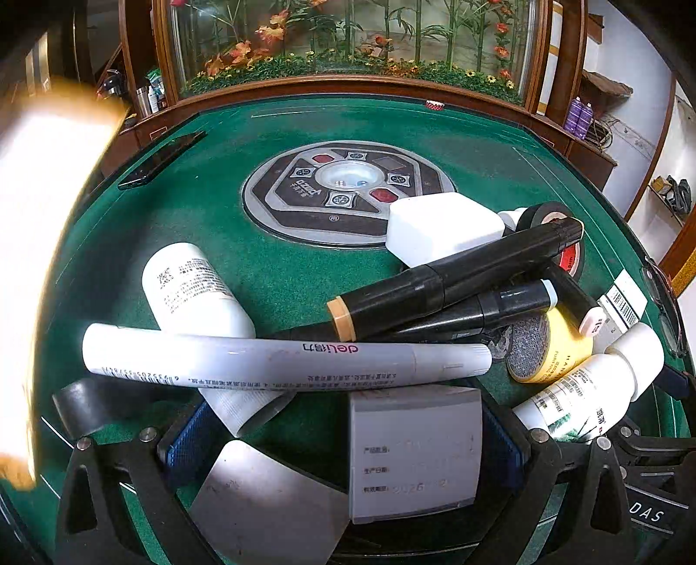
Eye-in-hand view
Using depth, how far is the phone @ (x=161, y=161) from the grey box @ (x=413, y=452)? 40.9 cm
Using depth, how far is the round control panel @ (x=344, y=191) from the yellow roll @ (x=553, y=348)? 18.2 cm
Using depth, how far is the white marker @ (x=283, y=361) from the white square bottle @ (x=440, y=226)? 7.6 cm
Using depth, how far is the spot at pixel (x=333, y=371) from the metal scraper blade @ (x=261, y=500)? 5.1 cm
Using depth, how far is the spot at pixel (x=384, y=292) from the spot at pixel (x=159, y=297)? 8.2 cm
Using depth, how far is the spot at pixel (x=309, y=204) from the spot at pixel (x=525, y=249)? 15.3 cm
